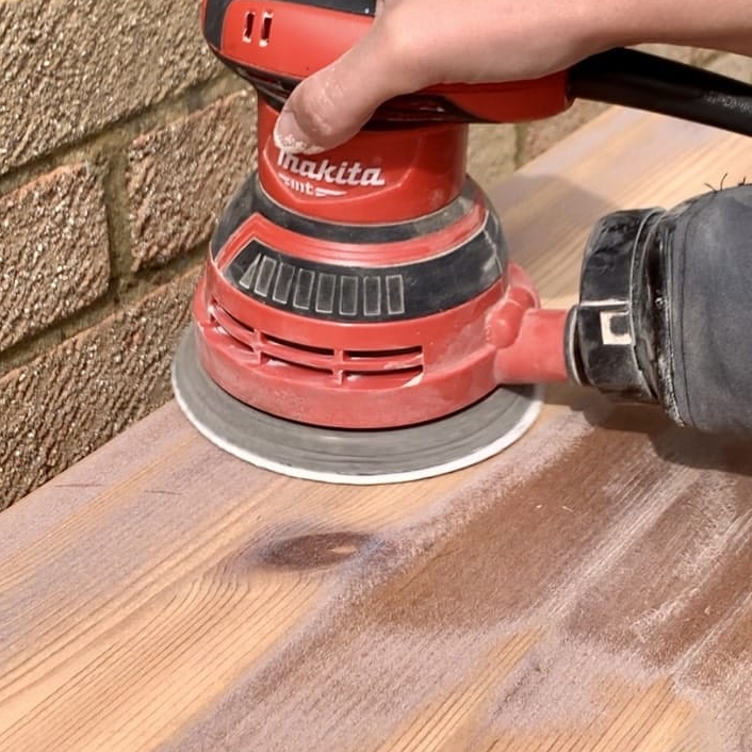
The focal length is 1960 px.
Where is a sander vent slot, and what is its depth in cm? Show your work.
Pixel: (319, 355)
Edges: (214, 327), (419, 374)
Size in pixels = √((419 − 214)² + (374 − 327)²) = 210 px
Physical size ≈ 6.9 cm
Distance from the camera = focal length × physical size ÷ size in pixels = 1960 × 6.9 ÷ 210 = 64.4 cm
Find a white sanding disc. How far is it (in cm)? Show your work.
Pixel: (348, 444)
Edges: (185, 415), (518, 438)
Size in pixels = √((518 − 185)² + (438 − 415)²) = 334 px
Physical size ≈ 11.1 cm
Distance from the camera = focal length × physical size ÷ size in pixels = 1960 × 11.1 ÷ 334 = 65.1 cm
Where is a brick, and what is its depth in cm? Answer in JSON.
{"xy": [51, 411], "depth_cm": 76.6}
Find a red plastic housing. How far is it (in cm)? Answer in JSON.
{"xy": [368, 251], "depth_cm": 62.9}
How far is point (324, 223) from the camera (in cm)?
63.2
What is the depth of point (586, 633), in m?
0.59
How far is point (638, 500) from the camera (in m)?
0.64
